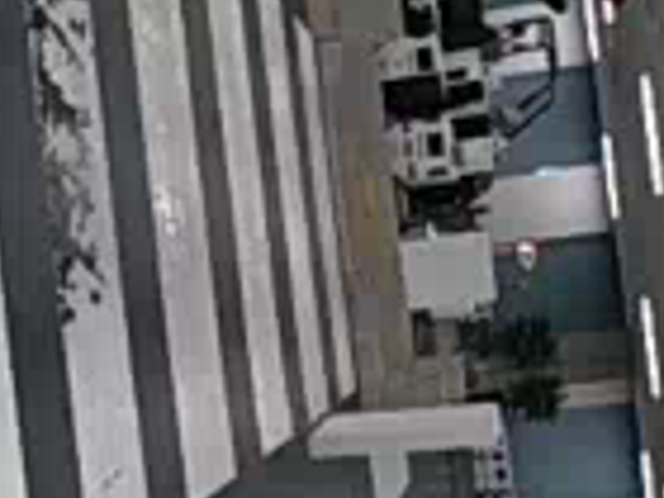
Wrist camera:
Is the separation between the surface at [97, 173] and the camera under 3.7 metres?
Yes.
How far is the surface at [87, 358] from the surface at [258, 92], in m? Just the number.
2.50
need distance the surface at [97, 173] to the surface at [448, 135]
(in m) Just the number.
6.91
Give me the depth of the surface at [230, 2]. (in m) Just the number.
4.49
